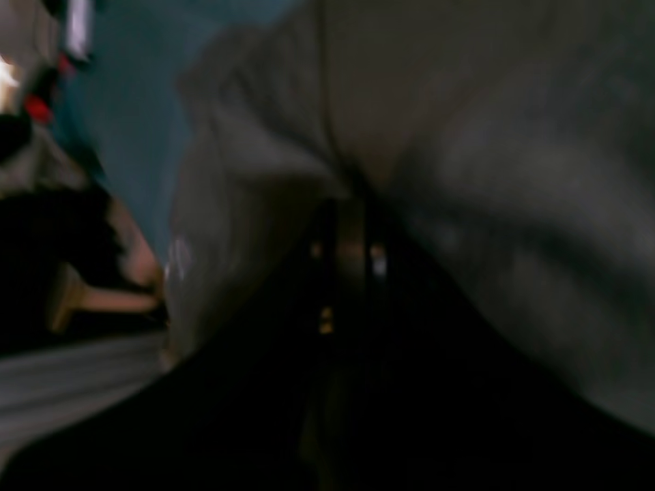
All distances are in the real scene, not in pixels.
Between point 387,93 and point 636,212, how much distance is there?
7.3 centimetres

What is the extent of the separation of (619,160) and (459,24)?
5.4 centimetres

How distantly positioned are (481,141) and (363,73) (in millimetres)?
45

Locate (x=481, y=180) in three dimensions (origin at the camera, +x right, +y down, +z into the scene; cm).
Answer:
(4.1, -1.7, 9.7)

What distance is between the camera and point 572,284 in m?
0.082

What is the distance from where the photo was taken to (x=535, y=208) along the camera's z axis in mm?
88

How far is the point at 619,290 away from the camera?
0.077 metres

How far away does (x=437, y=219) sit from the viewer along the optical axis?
10.5 cm

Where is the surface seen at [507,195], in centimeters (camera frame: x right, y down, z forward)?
(4.6, -1.3, 9.3)

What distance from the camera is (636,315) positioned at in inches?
2.96

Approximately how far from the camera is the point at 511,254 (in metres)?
0.093

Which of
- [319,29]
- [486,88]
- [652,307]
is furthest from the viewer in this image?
[319,29]

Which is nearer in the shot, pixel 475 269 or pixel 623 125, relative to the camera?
pixel 623 125

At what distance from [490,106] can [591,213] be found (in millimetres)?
37

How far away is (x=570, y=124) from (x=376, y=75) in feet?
0.190

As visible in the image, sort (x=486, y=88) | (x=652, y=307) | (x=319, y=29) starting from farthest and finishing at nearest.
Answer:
(x=319, y=29) → (x=486, y=88) → (x=652, y=307)

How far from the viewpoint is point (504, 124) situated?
9.2 centimetres

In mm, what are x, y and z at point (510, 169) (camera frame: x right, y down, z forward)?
(47, -19, 92)

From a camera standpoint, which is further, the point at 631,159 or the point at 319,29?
the point at 319,29

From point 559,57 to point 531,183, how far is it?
0.096 ft

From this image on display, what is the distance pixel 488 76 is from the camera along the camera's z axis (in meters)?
0.093

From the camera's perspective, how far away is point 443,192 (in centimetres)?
10.4

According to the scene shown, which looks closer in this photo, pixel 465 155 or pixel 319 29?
pixel 465 155
